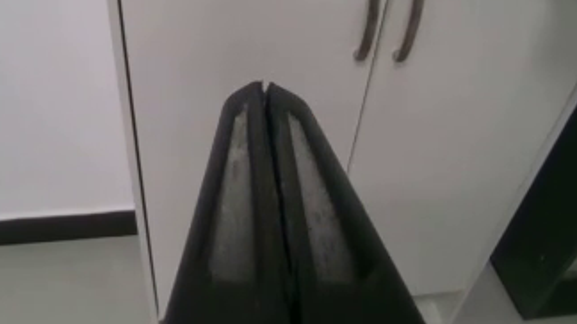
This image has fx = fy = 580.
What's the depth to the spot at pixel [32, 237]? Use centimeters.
108.4 cm, roughly.
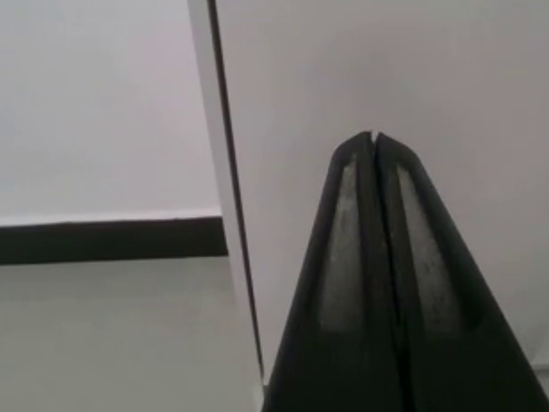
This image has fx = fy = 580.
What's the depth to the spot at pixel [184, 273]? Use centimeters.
77.0 cm, roughly.
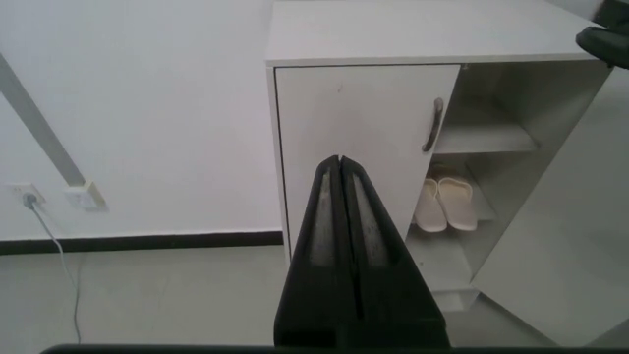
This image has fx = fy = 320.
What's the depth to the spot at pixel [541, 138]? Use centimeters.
61.6 cm, roughly.
